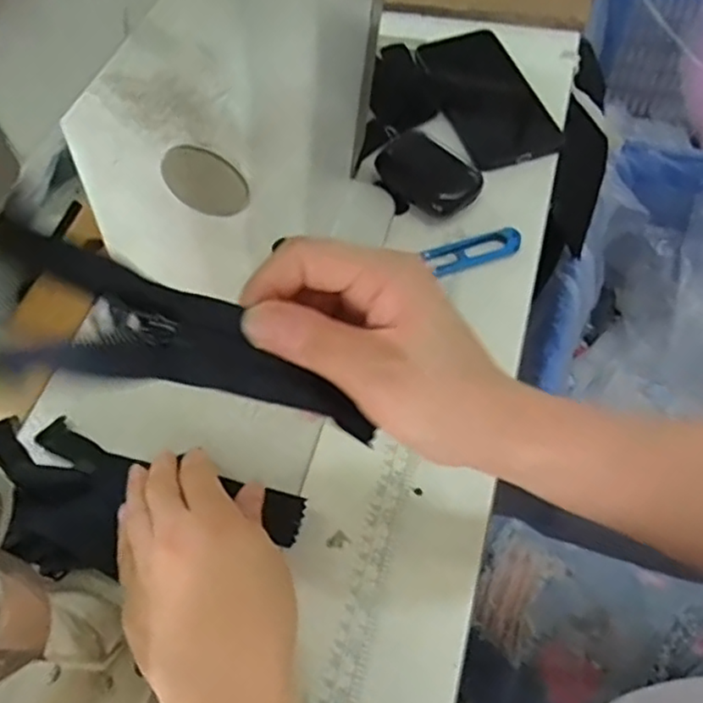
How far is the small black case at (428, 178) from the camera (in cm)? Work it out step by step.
Endpoints: (383, 147), (467, 206)
Physical size ≈ 8.2 cm
Size in the image = √((467 - 383)² + (206 - 147)²) = 103 px
Focal length ≈ 670 px
Depth = focal length × physical size / size in the image = 670 × 8.2 / 103 = 53.3 cm
